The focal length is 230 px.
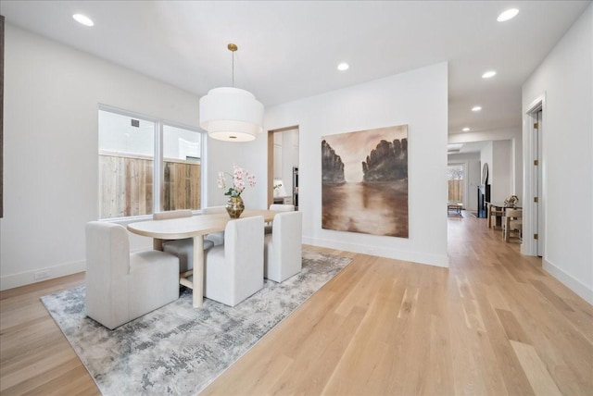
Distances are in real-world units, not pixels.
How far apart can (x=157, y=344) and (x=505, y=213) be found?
633 centimetres

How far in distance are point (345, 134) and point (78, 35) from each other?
366 centimetres

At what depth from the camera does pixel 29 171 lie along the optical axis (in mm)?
2570

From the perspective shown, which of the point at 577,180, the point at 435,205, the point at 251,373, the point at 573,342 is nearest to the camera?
the point at 251,373

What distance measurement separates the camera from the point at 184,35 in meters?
2.63

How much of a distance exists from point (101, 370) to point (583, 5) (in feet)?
15.5

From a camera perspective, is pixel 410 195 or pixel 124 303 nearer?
pixel 124 303

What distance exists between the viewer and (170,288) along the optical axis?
2.10 m

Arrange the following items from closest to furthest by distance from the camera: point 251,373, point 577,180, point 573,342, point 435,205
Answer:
point 251,373, point 573,342, point 577,180, point 435,205

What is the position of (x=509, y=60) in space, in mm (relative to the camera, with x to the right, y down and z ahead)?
(2846, -1841, 3078)

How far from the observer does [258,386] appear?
1240 millimetres

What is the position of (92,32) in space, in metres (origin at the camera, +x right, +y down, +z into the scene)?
(-2.31, -1.87, 2.60)

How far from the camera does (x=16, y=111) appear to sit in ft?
8.14

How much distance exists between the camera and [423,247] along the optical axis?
130 inches

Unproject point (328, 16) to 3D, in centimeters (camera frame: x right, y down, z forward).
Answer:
(32, -183, 231)

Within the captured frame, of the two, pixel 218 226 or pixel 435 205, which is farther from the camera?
pixel 435 205

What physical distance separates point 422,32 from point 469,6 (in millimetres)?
441

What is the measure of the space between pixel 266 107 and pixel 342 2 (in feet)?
9.90

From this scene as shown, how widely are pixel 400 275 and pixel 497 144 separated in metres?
7.23

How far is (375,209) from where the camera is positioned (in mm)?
3656

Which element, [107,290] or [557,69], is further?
[557,69]

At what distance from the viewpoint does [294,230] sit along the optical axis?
272cm

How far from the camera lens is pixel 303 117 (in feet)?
14.6
